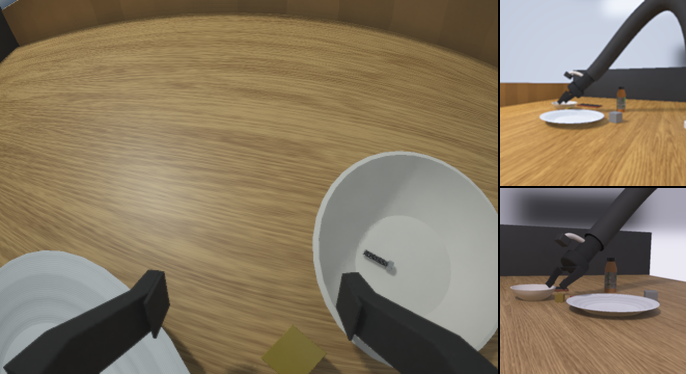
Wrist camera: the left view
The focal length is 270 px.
Which way to the bowl at (420, 240) from the tool tip, left or right? Use a full sentence.
In the photo, the bowl at (420, 240) is found to the right of the gripper.
What is the depth gap between the gripper fingertips and the bowl at (420, 240), along the approach direction only? Use a full sentence.
Projected onto the approach axis, the distance from the fingertips to the bowl at (420, 240) comes to 5.0 centimetres.
How much does the wrist need to advance for the fingertips to be even with the bolt at (379, 260)? Use a full sentence.
Along the gripper's pointing direction, the bolt at (379, 260) lies ahead of the fingertips by 4.0 centimetres.
how far left or right do the fingers have to go to be in line with the bolt at (379, 260)
Use a full sentence.
The horizontal offset in the image from the tool tip to the bolt at (379, 260) is 7.6 centimetres right.
